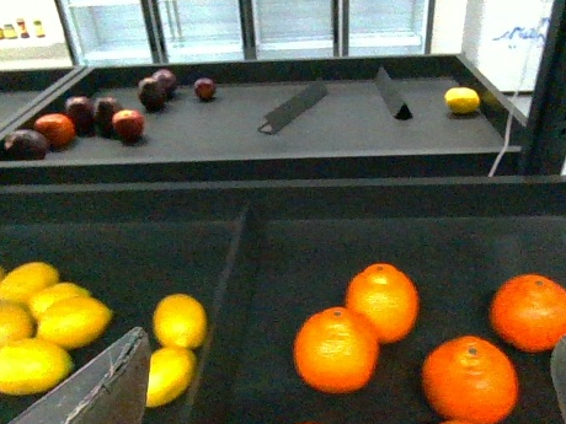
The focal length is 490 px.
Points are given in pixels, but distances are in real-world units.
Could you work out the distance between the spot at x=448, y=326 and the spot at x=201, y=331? ~328 mm
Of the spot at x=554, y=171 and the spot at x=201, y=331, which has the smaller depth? The spot at x=201, y=331
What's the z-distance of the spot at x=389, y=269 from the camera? ~630 mm
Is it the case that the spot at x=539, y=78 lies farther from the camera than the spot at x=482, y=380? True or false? True
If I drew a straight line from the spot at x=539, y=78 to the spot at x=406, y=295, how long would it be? ~486 mm
